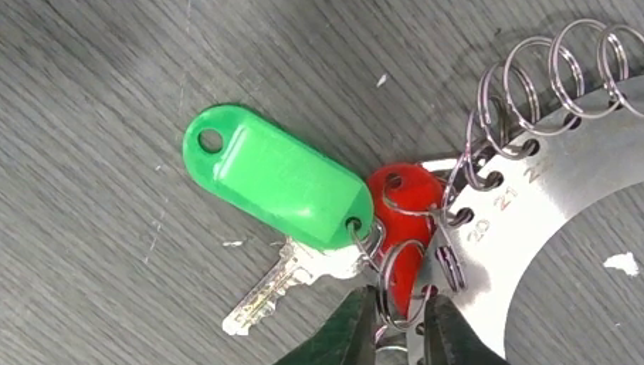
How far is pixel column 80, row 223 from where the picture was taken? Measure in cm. 16.2 centimetres
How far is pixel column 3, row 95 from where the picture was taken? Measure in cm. 15.2 centimetres
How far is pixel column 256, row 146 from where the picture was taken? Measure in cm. 14.8 centimetres
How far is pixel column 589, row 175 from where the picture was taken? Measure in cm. 14.8 centimetres
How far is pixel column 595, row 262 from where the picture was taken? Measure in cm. 15.8 centimetres
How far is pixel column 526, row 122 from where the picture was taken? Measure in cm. 14.5 centimetres
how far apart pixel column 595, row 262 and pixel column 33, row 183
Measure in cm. 14.4 centimetres
